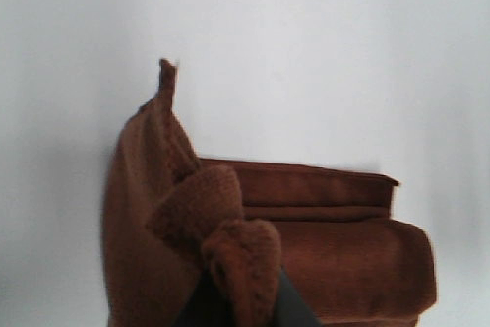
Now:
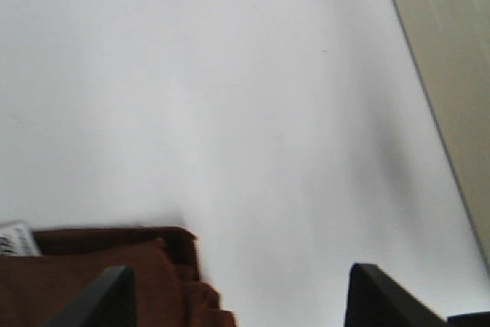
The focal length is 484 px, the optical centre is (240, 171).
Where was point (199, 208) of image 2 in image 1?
[394, 164]
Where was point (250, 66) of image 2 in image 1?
[441, 46]
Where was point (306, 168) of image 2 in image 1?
[480, 142]
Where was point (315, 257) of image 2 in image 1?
[481, 222]
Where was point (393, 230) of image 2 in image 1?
out of view
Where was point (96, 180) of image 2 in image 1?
[322, 129]
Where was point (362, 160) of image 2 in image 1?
out of view
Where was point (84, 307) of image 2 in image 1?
on the gripper
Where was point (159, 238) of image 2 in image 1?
[369, 183]
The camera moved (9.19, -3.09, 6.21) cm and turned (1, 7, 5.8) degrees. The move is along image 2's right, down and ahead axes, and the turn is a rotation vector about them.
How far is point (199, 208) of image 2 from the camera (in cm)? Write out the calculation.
Match in image 1: (394, 164)
Lens distortion: small
With the camera's turn undone = (394, 164) rotated by (-1, -7, -5.8) degrees = (330, 160)
Shift in x = 330 - 199 = 131 px
Pixels from centre = 330 - 240 = 90 px
Depth = (focal length · move right - pixels from centre · move ahead) / shift = (484 · 9.19 - 90 · 6.21) / 131 = (4447.96 - 558.9) / 131 = 3889.06 / 131 = 29.7 cm
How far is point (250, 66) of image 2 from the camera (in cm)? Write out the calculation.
Match in image 1: (441, 46)
Lens distortion: small
With the camera's turn undone = (441, 46) rotated by (-1, -7, -5.8) degrees = (362, 44)
Shift in x = 362 - 250 = 112 px
Pixels from centre = 362 - 240 = 122 px
Depth = (focal length · move right - pixels from centre · move ahead) / shift = (484 · 9.19 - 122 · 6.21) / 112 = (4447.96 - 757.62) / 112 = 3690.34 / 112 = 32.9 cm
